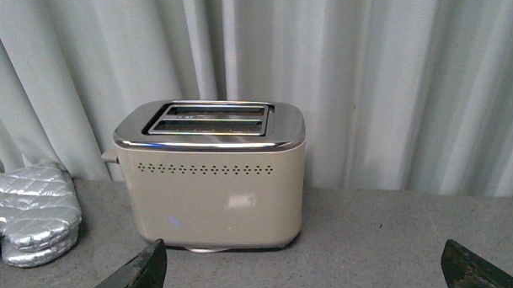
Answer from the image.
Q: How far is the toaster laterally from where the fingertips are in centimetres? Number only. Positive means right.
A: -8
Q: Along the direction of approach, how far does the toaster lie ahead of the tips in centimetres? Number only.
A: 28
